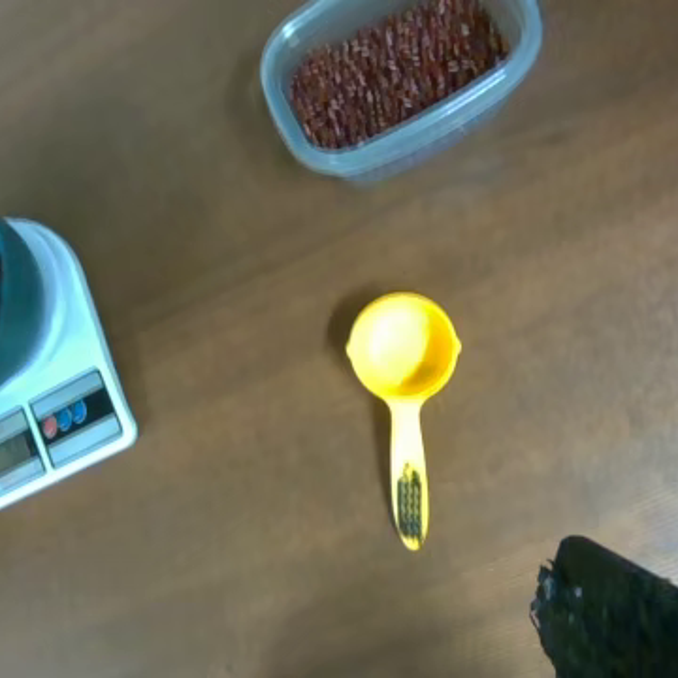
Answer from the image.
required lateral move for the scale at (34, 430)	left
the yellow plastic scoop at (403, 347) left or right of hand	right
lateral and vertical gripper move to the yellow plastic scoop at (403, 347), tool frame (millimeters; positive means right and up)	[88, -95]
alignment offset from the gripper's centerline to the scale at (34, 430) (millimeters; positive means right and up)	[-179, -191]
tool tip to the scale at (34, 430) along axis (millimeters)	328
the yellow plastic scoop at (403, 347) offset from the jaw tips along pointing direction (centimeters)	27.9
